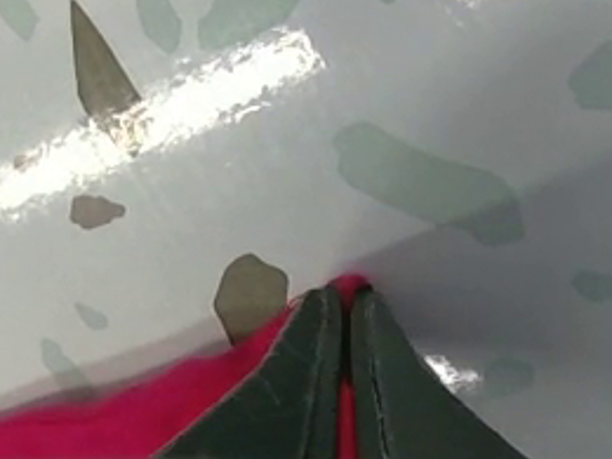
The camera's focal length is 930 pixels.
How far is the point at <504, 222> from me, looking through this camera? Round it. about 14 cm
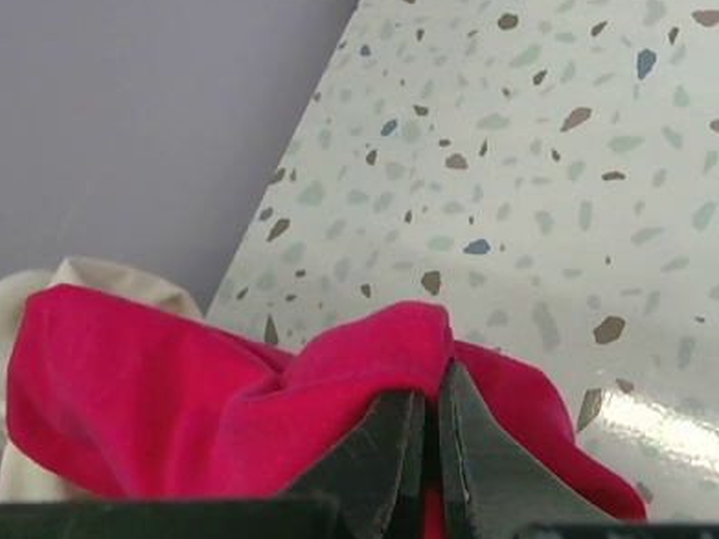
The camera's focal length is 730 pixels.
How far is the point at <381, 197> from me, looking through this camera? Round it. about 54 cm
